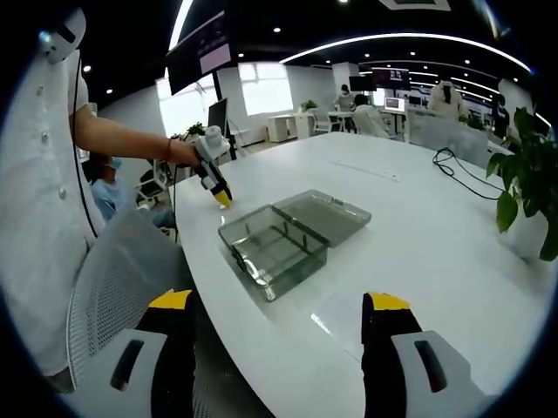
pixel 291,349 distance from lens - 0.167 m
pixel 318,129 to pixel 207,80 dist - 3.250 m
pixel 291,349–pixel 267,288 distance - 0.081 m
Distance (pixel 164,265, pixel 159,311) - 0.239 m
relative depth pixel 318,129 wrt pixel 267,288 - 3.225 m
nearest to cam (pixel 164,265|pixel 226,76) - Pixel 164,265
